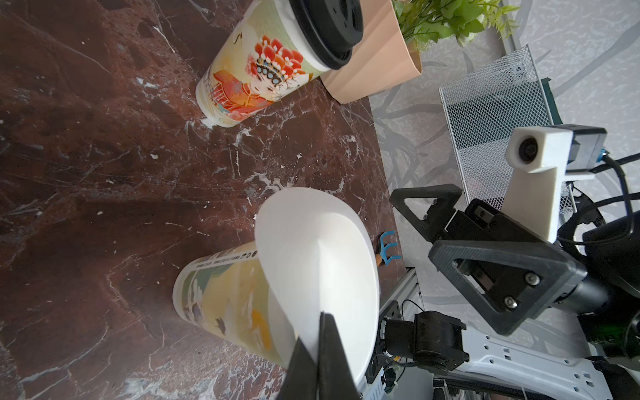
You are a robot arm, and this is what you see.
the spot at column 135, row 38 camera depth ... 228 millimetres
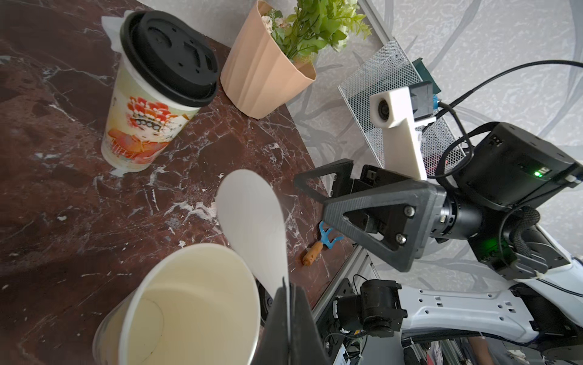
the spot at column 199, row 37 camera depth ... 215 millimetres
